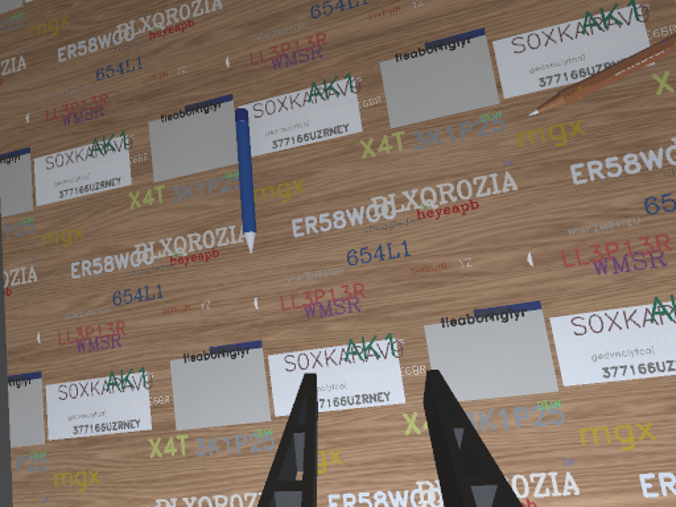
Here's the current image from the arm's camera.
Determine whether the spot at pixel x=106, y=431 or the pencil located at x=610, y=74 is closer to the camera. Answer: the pencil located at x=610, y=74
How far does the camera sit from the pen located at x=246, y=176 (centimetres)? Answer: ~36.3 cm
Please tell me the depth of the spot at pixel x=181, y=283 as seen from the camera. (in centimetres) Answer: ~37.7 cm
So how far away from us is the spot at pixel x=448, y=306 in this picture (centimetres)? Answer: ~32.7 cm
